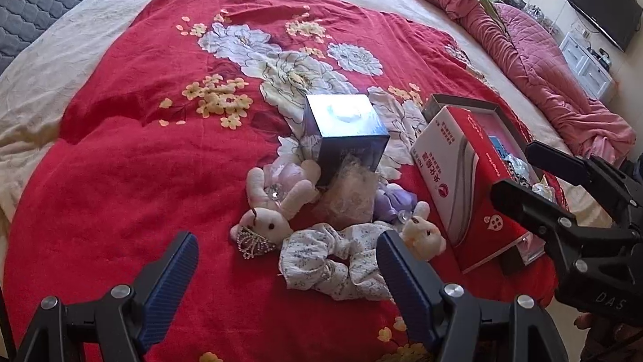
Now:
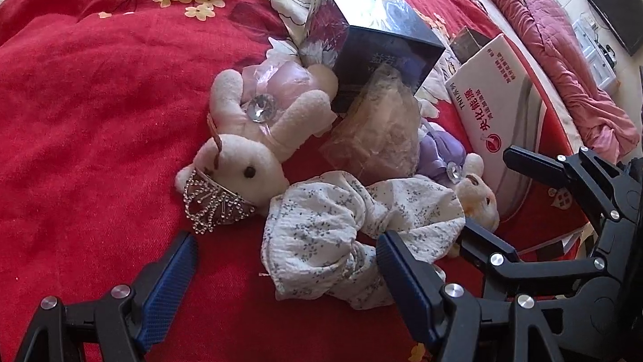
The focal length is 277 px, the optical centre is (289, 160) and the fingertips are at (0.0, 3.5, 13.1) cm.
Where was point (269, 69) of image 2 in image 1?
[278, 166]
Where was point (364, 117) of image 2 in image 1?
[336, 189]
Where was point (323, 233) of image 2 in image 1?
[308, 254]
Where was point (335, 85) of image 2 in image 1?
[318, 172]
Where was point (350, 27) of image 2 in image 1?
[323, 138]
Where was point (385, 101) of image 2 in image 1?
[348, 179]
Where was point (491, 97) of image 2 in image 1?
[439, 157]
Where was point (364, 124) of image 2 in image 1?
[336, 194]
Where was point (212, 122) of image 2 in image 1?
[249, 200]
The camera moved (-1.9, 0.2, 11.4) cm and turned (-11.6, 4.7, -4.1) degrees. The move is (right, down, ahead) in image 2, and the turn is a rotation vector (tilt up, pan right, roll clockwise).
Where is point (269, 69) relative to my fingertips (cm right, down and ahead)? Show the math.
Same point in image 1: (278, 166)
Lens distortion: too large to triangulate
Estimated depth ≈ 14.8 cm
Right of the camera ≈ -1.1 cm
Down from the camera ≈ -5.1 cm
From the fingertips = (right, down, depth) − fingertips = (-1.1, -5.1, 14.8) − (0.0, 3.5, 13.1) = (-1.1, -8.6, 1.7) cm
Between the fingers? no
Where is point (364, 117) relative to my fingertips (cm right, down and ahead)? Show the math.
Same point in image 1: (336, 189)
Lens distortion: small
Corrected for the turn = (336, 189) rotated by (11.6, -4.7, 4.1) degrees = (313, 135)
Shift in x = 313 − 364 = -51 px
Pixels from centre = 313 − 289 = 24 px
Depth = (focal length × move right − pixels from centre × move ahead) / shift = (277 × (-1.9) − 24 × 11.4) / (-51) = (-526.3 − 273.6) / (-51) = -799.9 / (-51) = 15.7 cm
Right of the camera ≈ 4.4 cm
Down from the camera ≈ -2.5 cm
From the fingertips = (right, down, depth) − fingertips = (4.4, -2.5, 15.7) − (0.0, 3.5, 13.1) = (4.4, -6.0, 2.6) cm
Between the fingers? no
